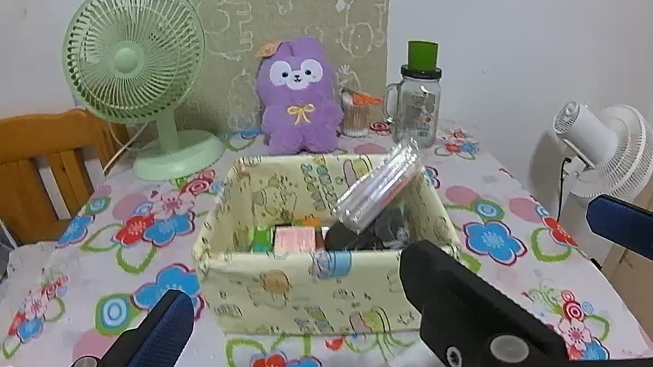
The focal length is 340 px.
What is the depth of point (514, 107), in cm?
73.6
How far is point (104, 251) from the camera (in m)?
0.363
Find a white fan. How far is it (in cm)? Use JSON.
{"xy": [614, 144], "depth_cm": 59.1}
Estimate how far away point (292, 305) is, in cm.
24.8
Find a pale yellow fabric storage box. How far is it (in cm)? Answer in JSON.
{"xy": [322, 292], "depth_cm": 24.1}
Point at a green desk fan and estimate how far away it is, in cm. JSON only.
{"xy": [133, 46], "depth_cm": 35.8}
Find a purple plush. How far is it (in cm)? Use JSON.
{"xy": [294, 81], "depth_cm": 54.8}
